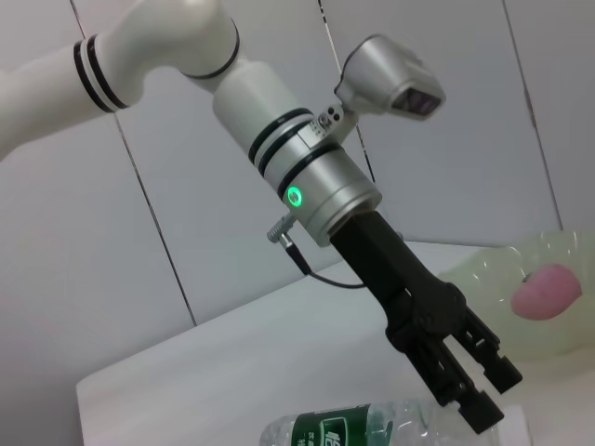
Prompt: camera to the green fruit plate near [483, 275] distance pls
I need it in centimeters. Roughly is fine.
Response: about 63 centimeters

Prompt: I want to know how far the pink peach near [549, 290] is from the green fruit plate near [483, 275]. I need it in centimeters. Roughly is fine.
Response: about 11 centimeters

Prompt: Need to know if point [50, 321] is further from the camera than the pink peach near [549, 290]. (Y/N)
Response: Y

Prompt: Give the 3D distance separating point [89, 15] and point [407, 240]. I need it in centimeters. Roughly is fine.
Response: about 65 centimeters

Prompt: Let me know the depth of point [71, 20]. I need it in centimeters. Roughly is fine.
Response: about 88 centimeters

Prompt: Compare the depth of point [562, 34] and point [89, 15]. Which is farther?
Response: point [89, 15]

